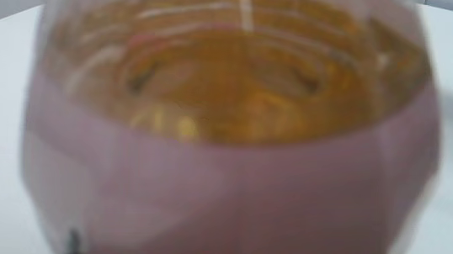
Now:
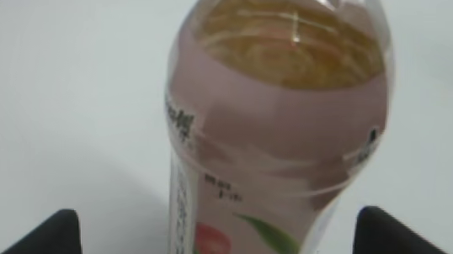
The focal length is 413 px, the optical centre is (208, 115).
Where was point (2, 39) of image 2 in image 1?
out of view
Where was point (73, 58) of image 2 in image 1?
[8, 104]
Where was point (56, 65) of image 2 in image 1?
out of view
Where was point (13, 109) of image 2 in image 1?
out of view
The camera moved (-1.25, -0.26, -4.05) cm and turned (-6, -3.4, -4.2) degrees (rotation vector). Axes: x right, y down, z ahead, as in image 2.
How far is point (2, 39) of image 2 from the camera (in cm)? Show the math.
In image 1: out of view, so can't triangulate
Estimated depth ≈ 37.1 cm
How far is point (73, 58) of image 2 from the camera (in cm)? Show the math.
In image 1: (8, 104)
Lens distortion: small
With the camera's turn undone = (8, 104) rotated by (6, 3.4, 4.2) degrees = (39, 48)
Shift in x = 39 − 73 = -34 px
Pixels from centre = 39 − 208 = -169 px
Depth = (focal length × move right − pixels from centre × move ahead) / shift = (413 × (-1.25) − (-169) × (-4.05)) / (-34) = (-516.25 − 684.45) / (-34) = -1200.7 / (-34) = 35.3 cm
